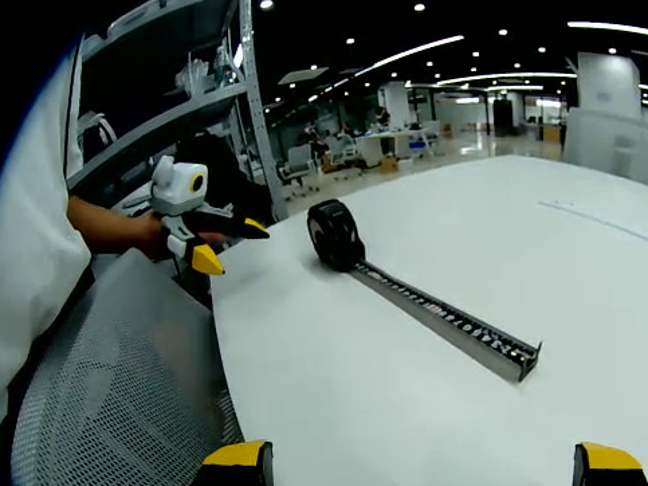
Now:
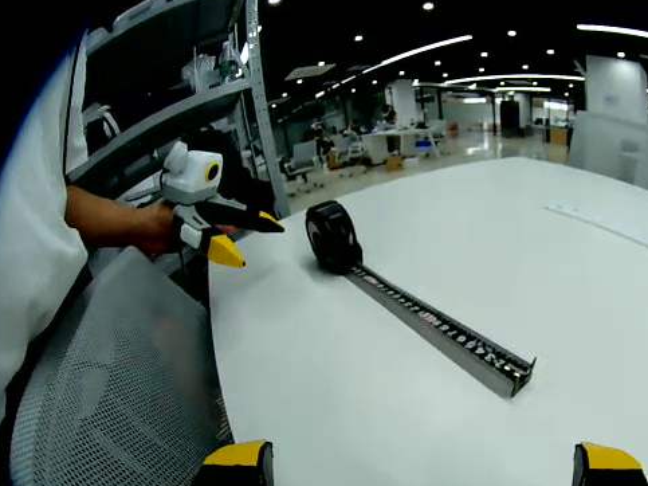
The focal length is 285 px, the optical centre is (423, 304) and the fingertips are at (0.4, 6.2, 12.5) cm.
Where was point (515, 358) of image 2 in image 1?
[521, 343]
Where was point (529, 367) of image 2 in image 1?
[535, 351]
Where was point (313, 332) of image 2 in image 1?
[318, 327]
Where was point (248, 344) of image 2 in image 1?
[250, 342]
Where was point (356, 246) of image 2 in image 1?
[358, 243]
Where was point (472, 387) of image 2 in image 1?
[478, 374]
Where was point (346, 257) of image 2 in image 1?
[349, 254]
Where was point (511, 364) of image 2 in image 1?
[518, 349]
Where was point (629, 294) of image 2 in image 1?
[629, 284]
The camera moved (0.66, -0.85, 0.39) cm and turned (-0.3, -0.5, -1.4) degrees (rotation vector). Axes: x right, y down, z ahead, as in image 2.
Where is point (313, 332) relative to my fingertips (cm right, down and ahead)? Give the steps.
In image 1: (318, 327)
Lens distortion: small
Without the rotation = (318, 327) rotated by (0.3, 0.5, 1.4) degrees = (320, 323)
Parallax in y = 323 - 332 = -9 px, too small to triangulate
Depth by eye ~ 25.8 cm
Right of the camera ~ -10.6 cm
Down from the camera ~ 2.6 cm
Offset = (right, down, depth) - fingertips = (-10.6, 2.6, 25.8) - (0.4, 6.2, 12.5) = (-11.0, -3.6, 13.3) cm
Between the fingers? no
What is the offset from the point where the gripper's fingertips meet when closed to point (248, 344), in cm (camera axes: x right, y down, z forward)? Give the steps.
In image 1: (250, 342)
Lens distortion: too large to triangulate
Depth by eye ~ 25.4 cm
Right of the camera ~ -18.2 cm
Down from the camera ~ 4.1 cm
Offset = (right, down, depth) - fingertips = (-18.2, 4.1, 25.4) - (0.4, 6.2, 12.5) = (-18.6, -2.1, 12.9) cm
Between the fingers? no
